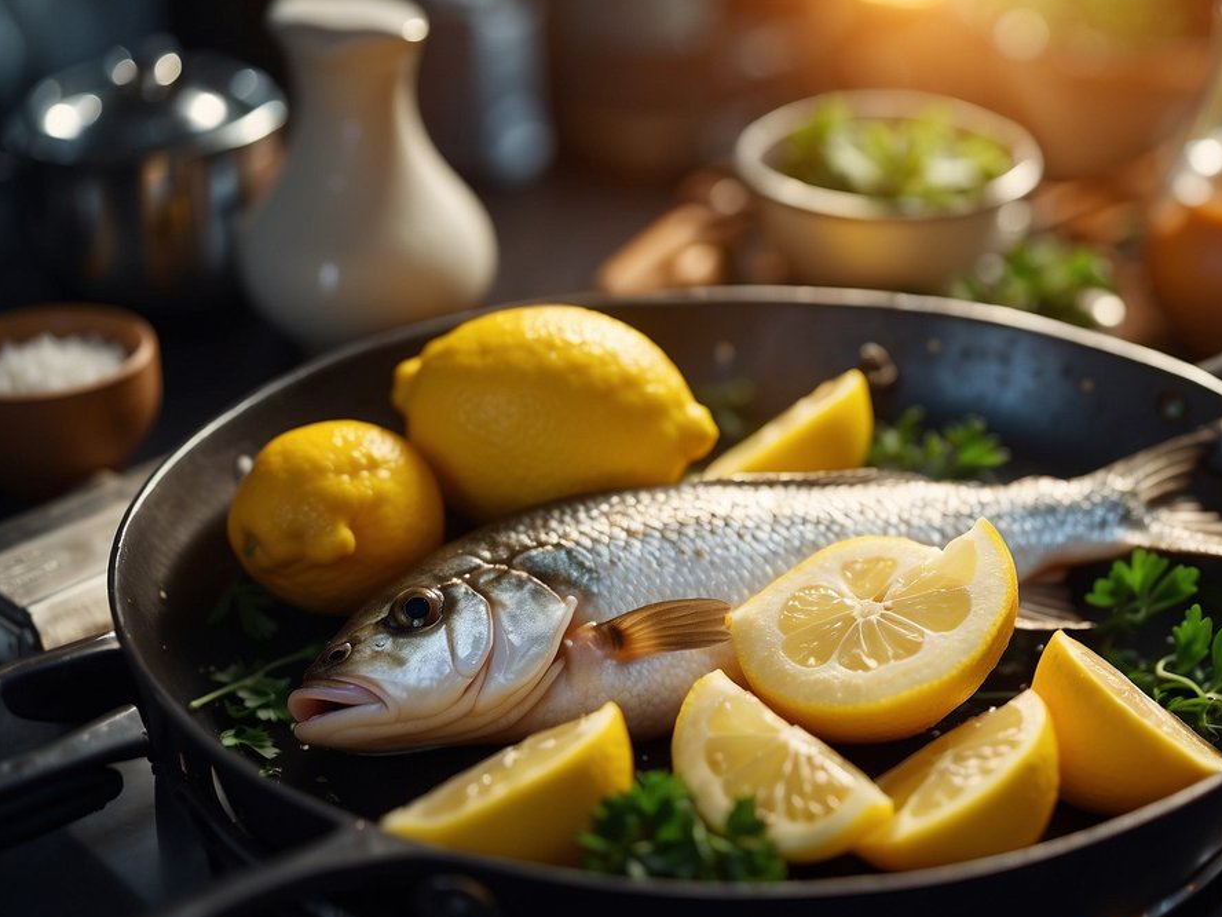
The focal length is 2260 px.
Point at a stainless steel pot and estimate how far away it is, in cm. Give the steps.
Location: (142, 174)
Edge pixels: (32, 240), (278, 90)
Span in pixels = √((278 − 32)² + (240 − 90)²) = 288 px
True span ≈ 11.6 cm
Depth = focal length × true span / span in pixels = 2260 × 11.6 / 288 = 91.0 cm
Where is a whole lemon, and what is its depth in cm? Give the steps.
Location: (547, 409)
Edge pixels: (394, 402), (710, 416)
Span in pixels = √((710 − 394)² + (416 − 402)²) = 316 px
True span ≈ 10.4 cm
Depth = focal length × true span / span in pixels = 2260 × 10.4 / 316 = 74.4 cm
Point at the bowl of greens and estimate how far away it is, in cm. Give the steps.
Location: (886, 187)
Edge pixels: (739, 176), (1032, 187)
Span in pixels = √((1032 − 739)² + (187 − 176)²) = 293 px
True span ≈ 12.5 cm
Depth = focal length × true span / span in pixels = 2260 × 12.5 / 293 = 96.4 cm
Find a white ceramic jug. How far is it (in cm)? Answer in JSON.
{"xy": [358, 182], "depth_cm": 87.4}
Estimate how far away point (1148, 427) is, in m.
0.808
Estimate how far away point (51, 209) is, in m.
0.897
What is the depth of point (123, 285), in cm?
91.4
